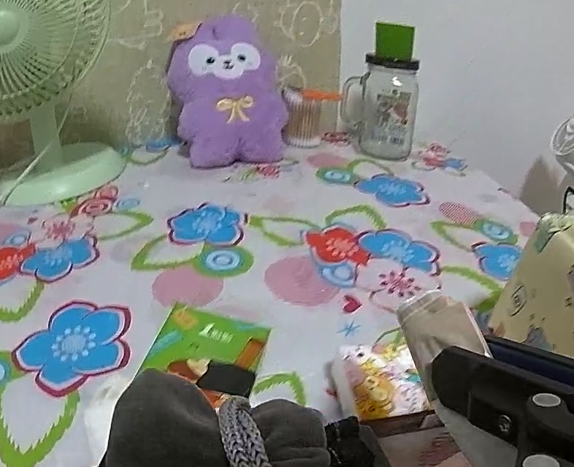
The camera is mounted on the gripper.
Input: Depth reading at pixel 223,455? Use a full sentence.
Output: The camera depth at pixel 223,455 is 3.1 inches.
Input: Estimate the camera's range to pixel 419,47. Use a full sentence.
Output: The distance from the camera to pixel 419,47 is 27.0 inches.
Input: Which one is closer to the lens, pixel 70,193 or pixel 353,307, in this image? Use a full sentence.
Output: Out of pixel 70,193 and pixel 353,307, closest to the camera is pixel 353,307.
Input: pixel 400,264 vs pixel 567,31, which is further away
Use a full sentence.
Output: Checking pixel 400,264 against pixel 567,31, the farther from the camera turns out to be pixel 567,31.
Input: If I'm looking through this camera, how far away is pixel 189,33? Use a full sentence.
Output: The distance between the lens and pixel 189,33 is 22.0 inches.
